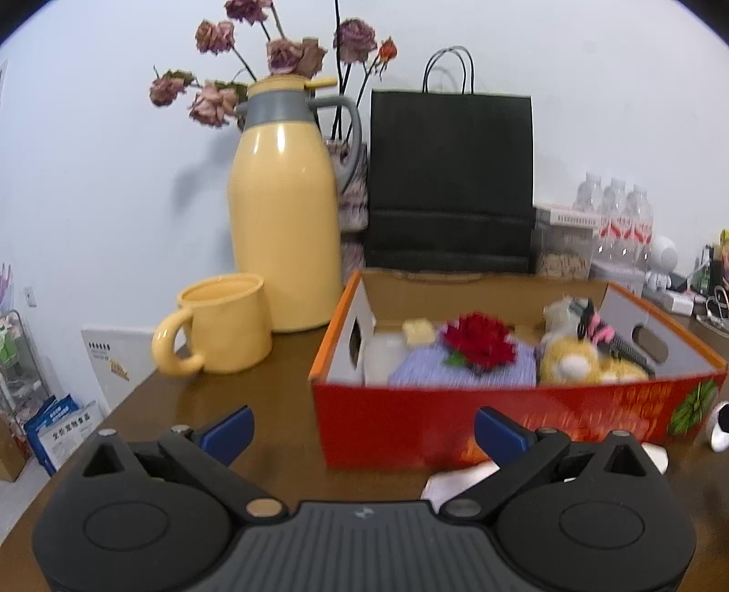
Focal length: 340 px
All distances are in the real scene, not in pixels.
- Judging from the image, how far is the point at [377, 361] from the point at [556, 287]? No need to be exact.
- 26 cm.
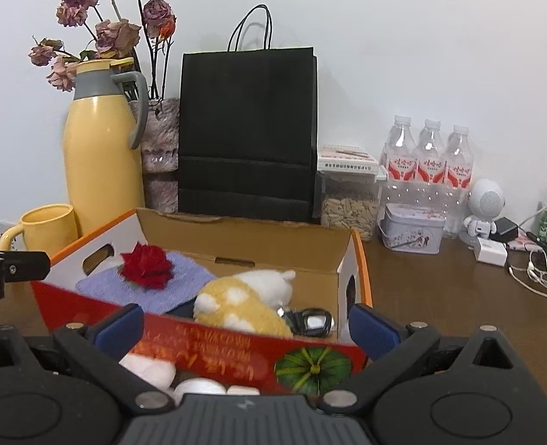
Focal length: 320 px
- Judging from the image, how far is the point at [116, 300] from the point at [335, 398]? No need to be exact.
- 29 cm.
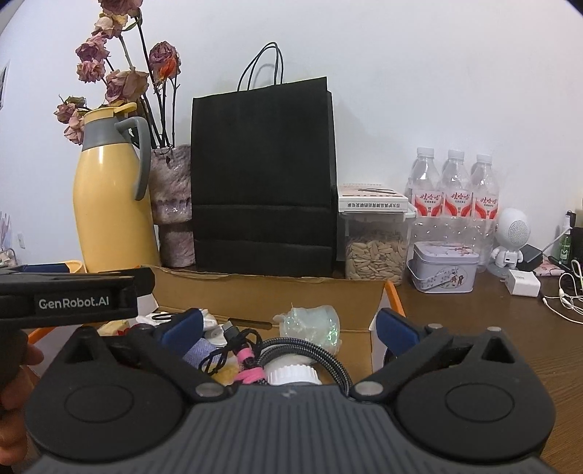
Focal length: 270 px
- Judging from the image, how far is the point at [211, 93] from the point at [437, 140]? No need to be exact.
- 48 cm.
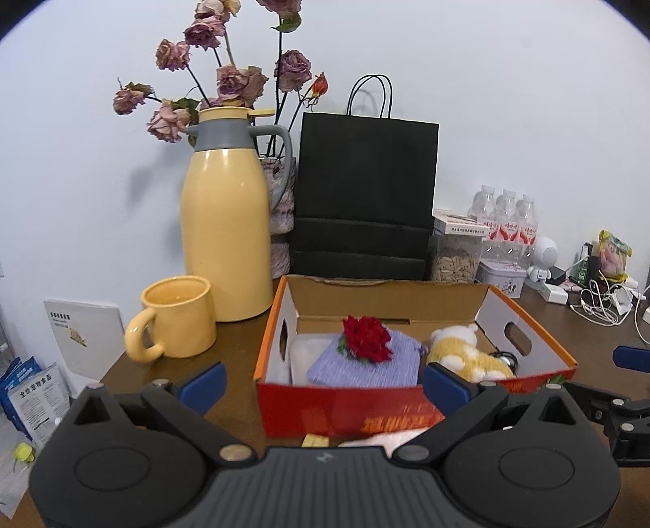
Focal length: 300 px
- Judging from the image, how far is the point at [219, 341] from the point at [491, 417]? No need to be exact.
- 37 cm.
